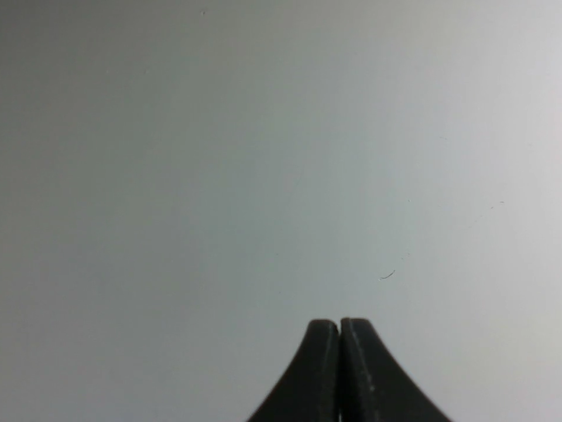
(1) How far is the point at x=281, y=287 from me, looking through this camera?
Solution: The camera is 14.0 in from the point at x=281, y=287.
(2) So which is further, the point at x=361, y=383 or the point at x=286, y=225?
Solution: Looks like the point at x=286, y=225.
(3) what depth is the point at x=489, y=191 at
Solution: About 14.3 in from the camera.
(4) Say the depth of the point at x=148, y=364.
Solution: It's about 13.7 in away.
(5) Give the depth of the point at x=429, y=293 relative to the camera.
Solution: Looks like 13.9 in.
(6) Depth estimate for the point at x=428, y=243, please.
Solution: It's about 14.2 in away.
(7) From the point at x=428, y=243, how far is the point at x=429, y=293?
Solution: About 1.3 in.
